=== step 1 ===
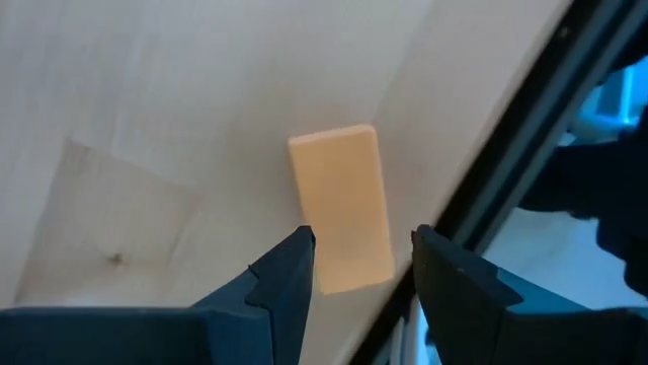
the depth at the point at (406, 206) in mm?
Around 152 mm.
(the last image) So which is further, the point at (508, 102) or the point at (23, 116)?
The point at (508, 102).
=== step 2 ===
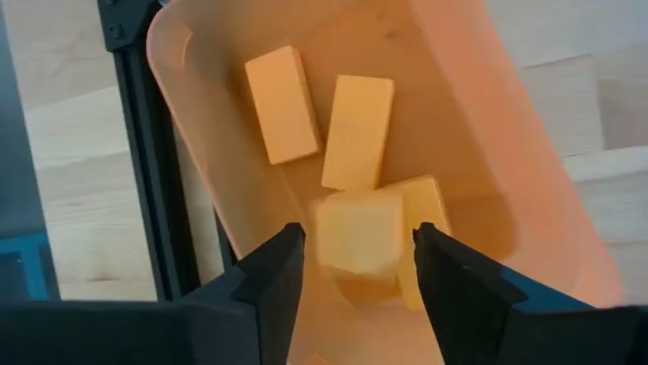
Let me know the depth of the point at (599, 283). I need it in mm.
Around 168 mm.
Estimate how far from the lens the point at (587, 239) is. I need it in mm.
Around 168 mm.
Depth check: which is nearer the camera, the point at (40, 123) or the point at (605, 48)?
The point at (605, 48).
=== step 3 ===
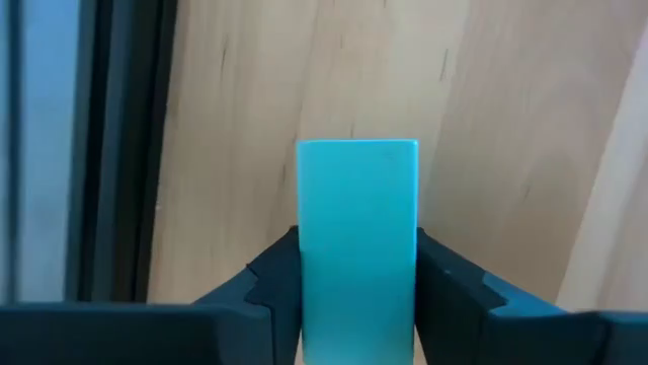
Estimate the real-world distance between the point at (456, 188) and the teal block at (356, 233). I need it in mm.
Around 38 mm.
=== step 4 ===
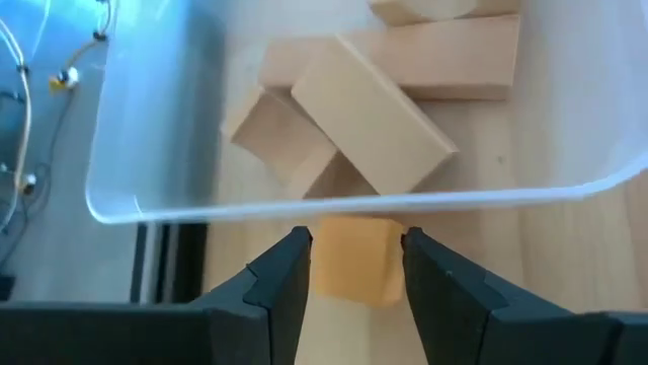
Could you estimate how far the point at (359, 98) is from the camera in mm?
Around 122 mm.
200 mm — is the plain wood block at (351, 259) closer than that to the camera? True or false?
True.
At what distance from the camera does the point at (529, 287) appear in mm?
Around 115 mm.
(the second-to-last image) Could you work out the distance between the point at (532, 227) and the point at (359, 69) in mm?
Around 70 mm.
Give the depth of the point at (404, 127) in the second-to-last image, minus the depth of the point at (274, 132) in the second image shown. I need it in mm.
-90 mm.
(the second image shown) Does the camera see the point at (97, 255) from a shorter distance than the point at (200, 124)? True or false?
False.
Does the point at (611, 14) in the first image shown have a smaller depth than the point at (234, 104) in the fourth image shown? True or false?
True.
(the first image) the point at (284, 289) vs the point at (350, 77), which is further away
The point at (350, 77).
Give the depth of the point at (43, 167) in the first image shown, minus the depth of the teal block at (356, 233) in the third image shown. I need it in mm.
38 mm.
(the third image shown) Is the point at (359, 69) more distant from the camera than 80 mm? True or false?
True.
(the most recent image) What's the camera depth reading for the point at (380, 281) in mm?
Around 116 mm.
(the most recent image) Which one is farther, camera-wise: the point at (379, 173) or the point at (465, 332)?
The point at (379, 173).
